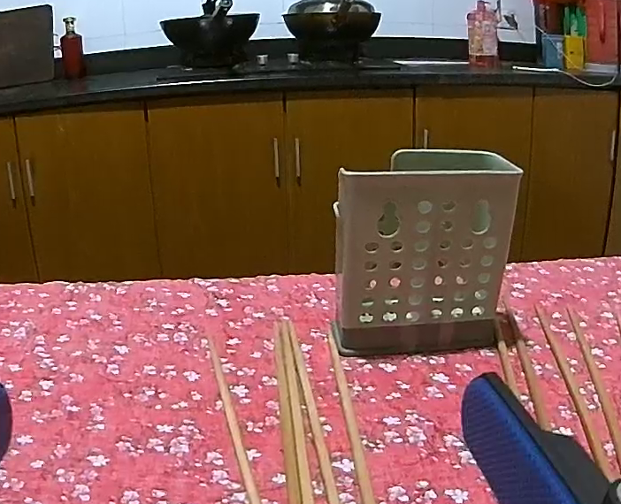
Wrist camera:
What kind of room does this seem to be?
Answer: It looks like a kitchen, with wooden cabinets beneath a dark countertop.
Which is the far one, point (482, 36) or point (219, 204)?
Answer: point (482, 36)
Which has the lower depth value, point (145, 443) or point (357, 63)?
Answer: point (145, 443)
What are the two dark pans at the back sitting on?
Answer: The stove on the countertop
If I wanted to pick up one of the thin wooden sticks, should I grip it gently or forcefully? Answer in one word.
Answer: Gently
